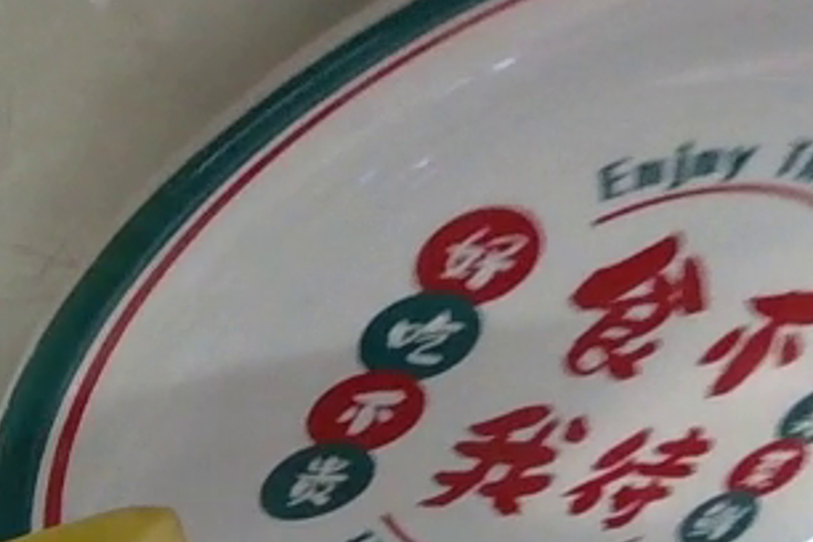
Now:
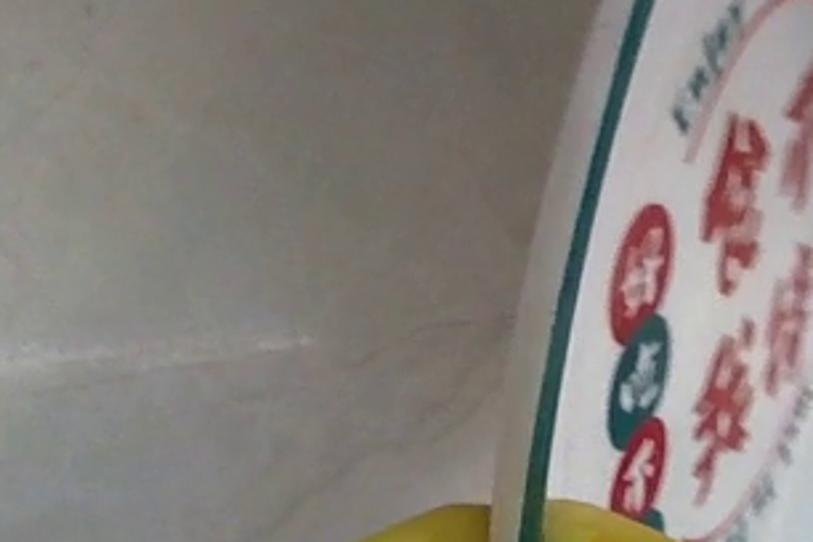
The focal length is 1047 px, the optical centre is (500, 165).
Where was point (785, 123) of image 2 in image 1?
moved
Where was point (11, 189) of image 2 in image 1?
out of view
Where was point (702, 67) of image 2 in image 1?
moved
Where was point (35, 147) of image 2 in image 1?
out of view
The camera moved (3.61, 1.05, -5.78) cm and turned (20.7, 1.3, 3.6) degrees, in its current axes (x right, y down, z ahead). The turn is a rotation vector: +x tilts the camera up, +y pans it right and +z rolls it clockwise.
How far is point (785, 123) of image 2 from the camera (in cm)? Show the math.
Match in image 1: it moved, so can't triangulate
Estimated depth ~ 15.4 cm
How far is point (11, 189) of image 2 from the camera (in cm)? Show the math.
Match in image 1: out of view, so can't triangulate
Estimated depth ~ 15.2 cm
